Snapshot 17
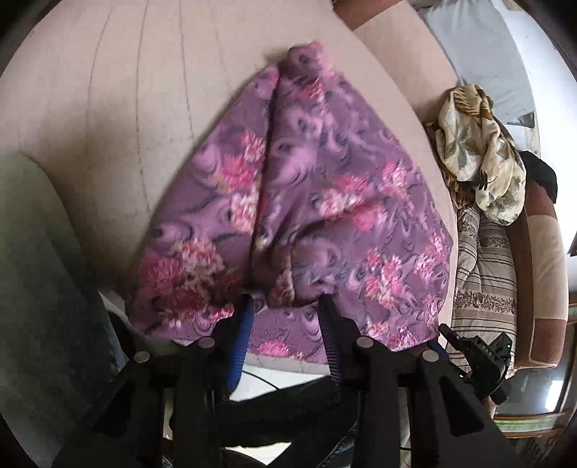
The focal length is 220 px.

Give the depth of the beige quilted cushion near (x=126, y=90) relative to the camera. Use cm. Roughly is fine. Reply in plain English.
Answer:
Its depth is about 8 centimetres.
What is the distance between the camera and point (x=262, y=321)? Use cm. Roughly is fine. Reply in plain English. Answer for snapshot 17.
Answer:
Maybe 14 centimetres.
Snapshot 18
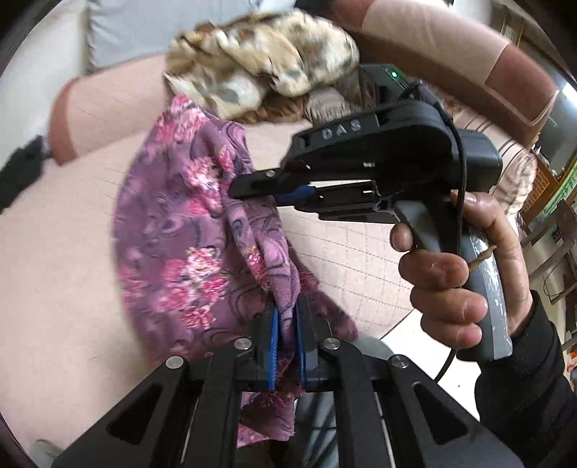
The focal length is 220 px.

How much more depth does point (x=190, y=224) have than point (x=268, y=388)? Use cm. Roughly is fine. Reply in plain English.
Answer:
It's 10 centimetres farther away.
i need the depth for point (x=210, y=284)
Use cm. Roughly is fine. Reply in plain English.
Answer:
Close to 16 centimetres.
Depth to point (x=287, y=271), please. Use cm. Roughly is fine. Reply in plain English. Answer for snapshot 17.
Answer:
Estimated at 12 centimetres.
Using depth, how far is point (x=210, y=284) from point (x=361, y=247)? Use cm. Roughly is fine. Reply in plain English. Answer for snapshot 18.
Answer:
I'd say 26 centimetres.
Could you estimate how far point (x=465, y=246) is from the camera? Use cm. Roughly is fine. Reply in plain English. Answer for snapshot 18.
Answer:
It's 9 centimetres away.
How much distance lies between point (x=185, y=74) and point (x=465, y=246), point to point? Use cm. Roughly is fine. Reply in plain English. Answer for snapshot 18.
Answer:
~66 centimetres
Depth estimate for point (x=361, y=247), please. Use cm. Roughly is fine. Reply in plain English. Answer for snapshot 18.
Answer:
34 centimetres from the camera.
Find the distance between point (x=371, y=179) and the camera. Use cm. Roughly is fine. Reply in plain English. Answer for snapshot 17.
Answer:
The camera is 17 centimetres from point (x=371, y=179).
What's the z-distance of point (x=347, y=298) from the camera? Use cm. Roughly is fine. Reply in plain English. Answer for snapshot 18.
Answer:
29 centimetres or so.
